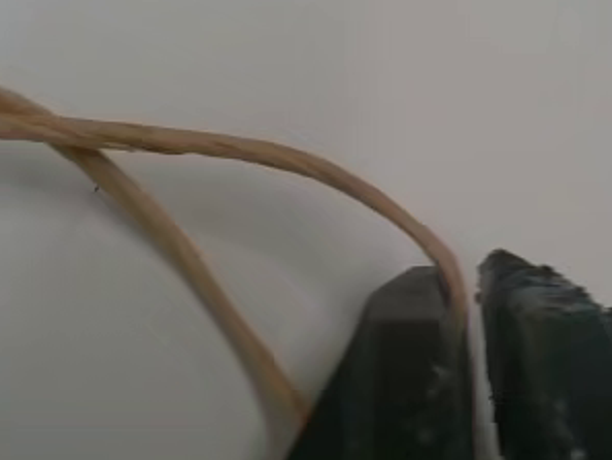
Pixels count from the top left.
Operator: The spot at pixel 190,298 is how far from the camera, in centimeters? No need to be exact.
Robot: 10 centimeters
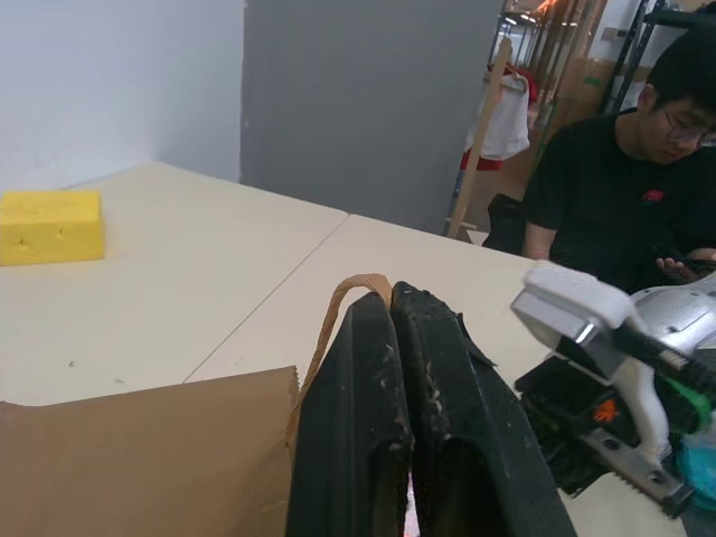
Operator: The spot at pixel 335,216 is how far from the camera, in centimeters? No need to be exact.
Robot: 73 centimeters
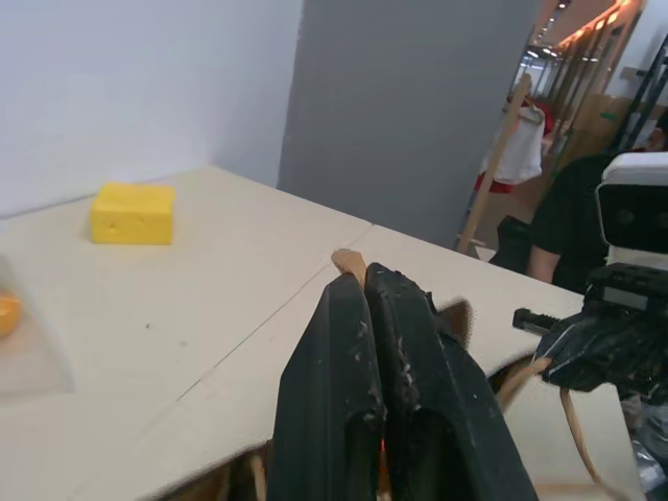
Operator: The spot at pixel 169,229 is how far from the camera, in centimeters? No need to be exact.
Robot: 56 centimeters
